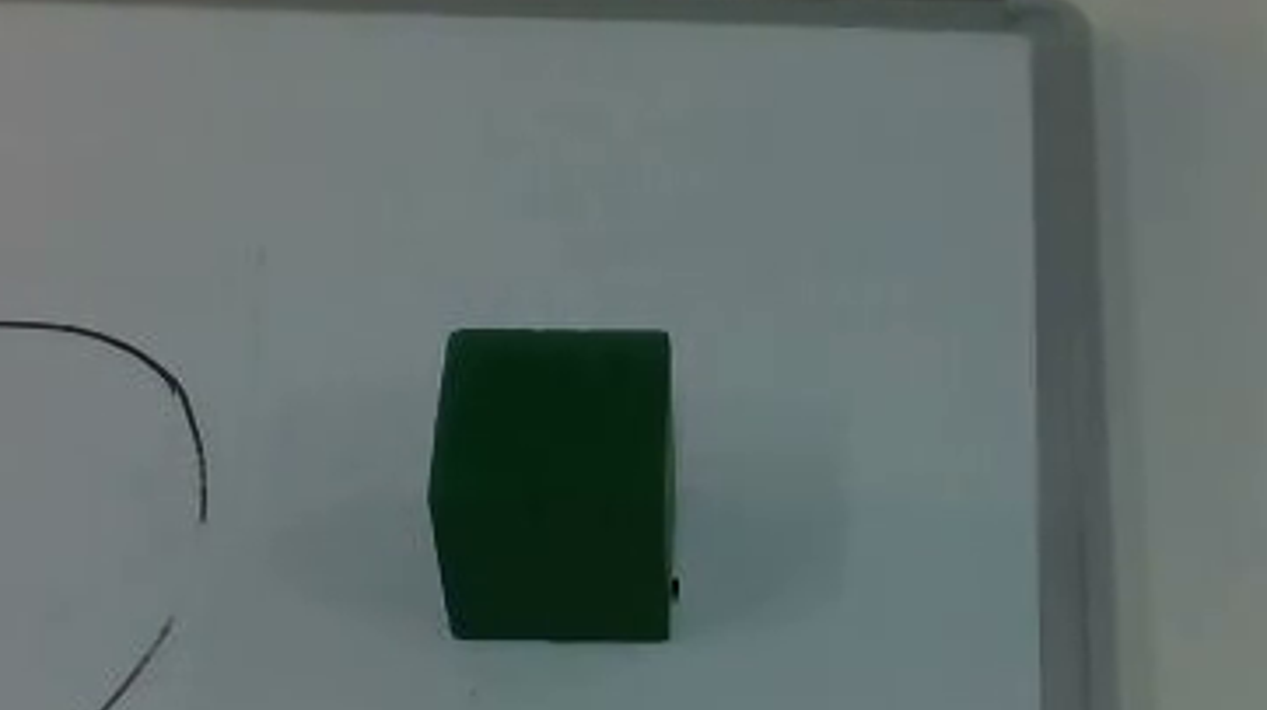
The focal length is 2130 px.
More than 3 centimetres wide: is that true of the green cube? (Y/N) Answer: Y.
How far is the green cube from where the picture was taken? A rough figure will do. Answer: Roughly 44 centimetres from the viewpoint.
